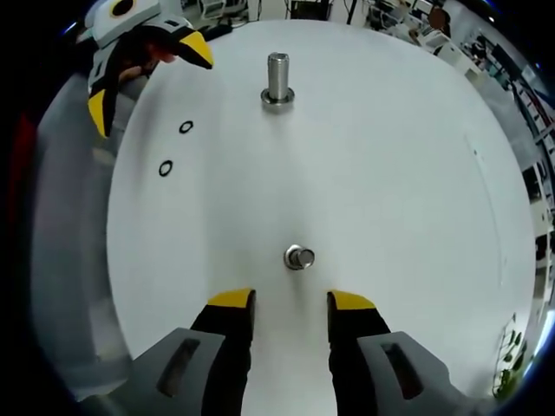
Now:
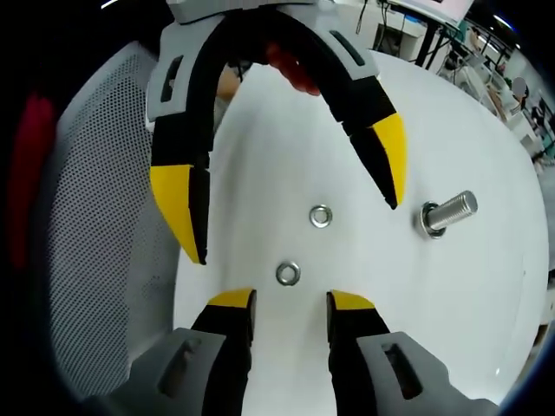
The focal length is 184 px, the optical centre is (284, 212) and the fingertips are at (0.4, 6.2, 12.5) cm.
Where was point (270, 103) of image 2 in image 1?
[170, 79]
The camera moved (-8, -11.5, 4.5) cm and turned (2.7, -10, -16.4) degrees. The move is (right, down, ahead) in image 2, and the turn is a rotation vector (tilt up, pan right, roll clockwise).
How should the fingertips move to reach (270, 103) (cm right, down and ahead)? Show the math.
In image 1: (170, 79)
Lens distortion: too large to triangulate
Estimated depth ~ 20.1 cm
Right of the camera ~ -1.7 cm
Down from the camera ~ -13.5 cm
Offset = (right, down, depth) - fingertips = (-1.7, -13.5, 20.1) - (0.4, 6.2, 12.5) = (-2.1, -19.7, 7.6) cm
Between the fingers? no
